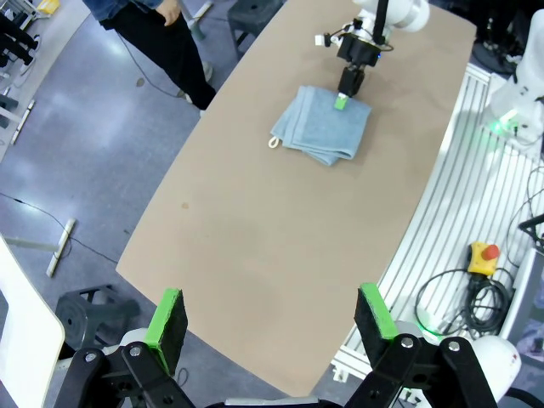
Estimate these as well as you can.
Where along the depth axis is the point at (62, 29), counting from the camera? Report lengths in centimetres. approximately 251.8 centimetres
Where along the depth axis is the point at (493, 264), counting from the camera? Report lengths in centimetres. approximately 64.4 centimetres
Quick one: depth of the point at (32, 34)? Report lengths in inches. approximately 107.4 inches
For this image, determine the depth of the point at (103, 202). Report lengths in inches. approximately 73.9 inches
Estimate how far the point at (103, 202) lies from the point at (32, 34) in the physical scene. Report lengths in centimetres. approximately 322.7 centimetres
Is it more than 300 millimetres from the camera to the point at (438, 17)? yes
